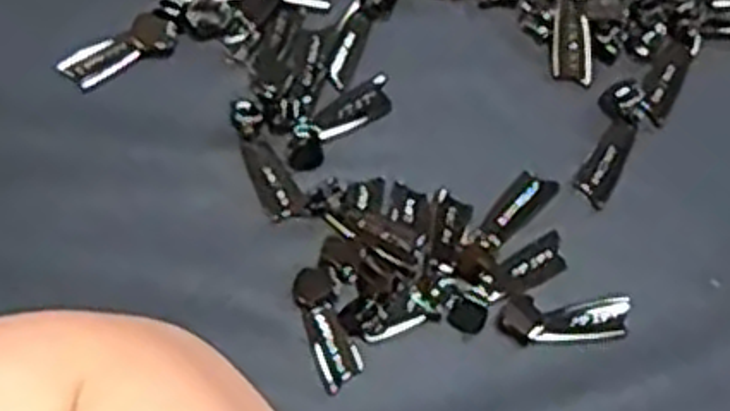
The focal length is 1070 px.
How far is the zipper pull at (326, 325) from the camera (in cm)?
32.6
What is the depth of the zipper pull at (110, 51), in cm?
34.9
